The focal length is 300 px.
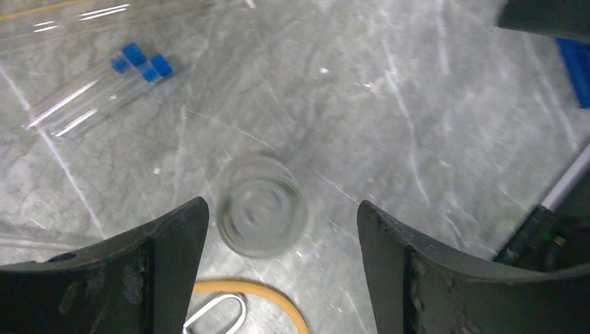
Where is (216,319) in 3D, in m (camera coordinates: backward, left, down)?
(-0.215, 0.056, 0.108)

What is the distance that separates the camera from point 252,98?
207 millimetres

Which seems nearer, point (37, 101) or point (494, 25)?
point (37, 101)

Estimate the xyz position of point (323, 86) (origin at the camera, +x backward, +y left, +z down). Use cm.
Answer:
(-21.5, -2.1, -5.9)

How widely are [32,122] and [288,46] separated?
0.170m

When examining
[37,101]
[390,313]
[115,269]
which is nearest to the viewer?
[115,269]

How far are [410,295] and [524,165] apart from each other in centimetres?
24.0

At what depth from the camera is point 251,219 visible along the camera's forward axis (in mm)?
214

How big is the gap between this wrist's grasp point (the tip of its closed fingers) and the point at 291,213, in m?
0.071

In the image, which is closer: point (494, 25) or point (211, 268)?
point (211, 268)

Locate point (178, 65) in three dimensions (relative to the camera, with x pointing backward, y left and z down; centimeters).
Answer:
(-19.7, 7.6, -6.8)

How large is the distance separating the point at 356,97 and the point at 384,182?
6.8cm

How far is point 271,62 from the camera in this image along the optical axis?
0.207m

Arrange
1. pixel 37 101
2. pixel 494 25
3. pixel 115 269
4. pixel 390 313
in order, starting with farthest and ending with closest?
pixel 494 25, pixel 37 101, pixel 390 313, pixel 115 269

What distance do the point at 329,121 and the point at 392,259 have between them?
0.138 meters

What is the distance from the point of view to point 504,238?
0.835 ft

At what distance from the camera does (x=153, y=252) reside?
9.1 centimetres

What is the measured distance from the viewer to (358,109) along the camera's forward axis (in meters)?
0.221

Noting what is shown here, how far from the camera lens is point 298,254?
0.223 meters

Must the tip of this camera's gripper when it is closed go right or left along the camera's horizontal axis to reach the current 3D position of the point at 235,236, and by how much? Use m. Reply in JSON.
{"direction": "left", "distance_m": 0.036}

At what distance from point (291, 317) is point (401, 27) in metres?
0.231

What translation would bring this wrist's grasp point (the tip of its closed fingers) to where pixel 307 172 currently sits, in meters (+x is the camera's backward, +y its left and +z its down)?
(-0.069, -0.015, -0.015)

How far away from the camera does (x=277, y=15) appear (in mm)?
205

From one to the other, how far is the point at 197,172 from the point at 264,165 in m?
0.046

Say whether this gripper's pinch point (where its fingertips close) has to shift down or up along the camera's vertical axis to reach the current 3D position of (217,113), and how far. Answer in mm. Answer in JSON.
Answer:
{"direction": "up", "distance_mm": 55}

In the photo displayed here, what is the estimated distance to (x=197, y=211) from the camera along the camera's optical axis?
132mm
